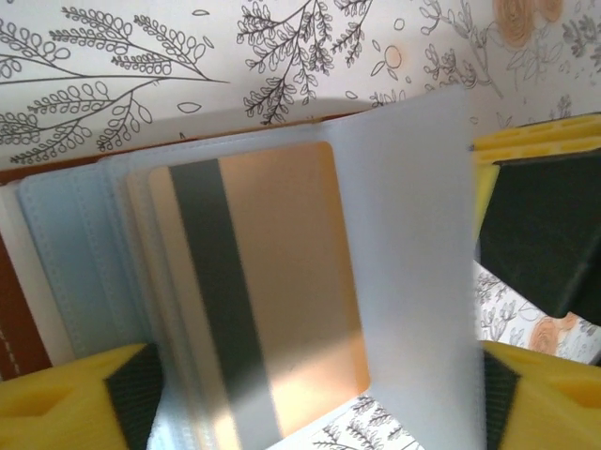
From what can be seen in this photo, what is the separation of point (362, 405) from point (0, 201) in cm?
14.1

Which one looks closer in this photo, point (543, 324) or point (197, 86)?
point (197, 86)

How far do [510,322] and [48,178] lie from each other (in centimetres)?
23.0

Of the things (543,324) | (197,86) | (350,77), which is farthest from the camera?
(543,324)

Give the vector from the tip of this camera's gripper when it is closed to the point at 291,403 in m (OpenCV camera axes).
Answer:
(-0.006, 0.021, 0.020)

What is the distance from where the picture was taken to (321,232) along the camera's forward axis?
0.370 feet

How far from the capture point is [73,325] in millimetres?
87

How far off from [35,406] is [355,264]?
86 millimetres

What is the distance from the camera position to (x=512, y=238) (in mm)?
119

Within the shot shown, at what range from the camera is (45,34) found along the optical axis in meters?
0.09

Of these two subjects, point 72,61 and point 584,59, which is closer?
point 72,61

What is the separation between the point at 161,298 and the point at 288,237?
0.04 meters

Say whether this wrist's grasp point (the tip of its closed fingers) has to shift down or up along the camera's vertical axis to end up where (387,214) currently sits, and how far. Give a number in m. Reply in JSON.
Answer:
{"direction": "up", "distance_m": 0.037}

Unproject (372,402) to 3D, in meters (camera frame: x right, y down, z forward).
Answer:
(0.029, 0.075, 0.155)

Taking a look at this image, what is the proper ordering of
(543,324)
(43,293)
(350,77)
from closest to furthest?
1. (43,293)
2. (350,77)
3. (543,324)

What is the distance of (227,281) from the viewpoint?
3.85 inches

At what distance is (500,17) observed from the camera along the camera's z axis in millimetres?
183

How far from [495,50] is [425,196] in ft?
0.47

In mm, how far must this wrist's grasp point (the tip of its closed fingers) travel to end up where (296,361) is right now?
21

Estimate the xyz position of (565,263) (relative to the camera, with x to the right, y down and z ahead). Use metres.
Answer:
(0.081, 0.012, 0.112)

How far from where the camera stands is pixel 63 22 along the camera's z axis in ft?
0.29

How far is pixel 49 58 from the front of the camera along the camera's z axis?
8.7 centimetres

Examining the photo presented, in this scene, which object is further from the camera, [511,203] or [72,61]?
[511,203]

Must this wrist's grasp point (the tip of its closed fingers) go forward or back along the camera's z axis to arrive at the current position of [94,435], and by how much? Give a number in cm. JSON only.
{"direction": "back", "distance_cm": 2.7}

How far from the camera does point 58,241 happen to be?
3.31 inches

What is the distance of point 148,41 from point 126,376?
0.09 meters

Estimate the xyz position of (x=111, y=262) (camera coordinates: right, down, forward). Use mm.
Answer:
(-47, 9, 89)
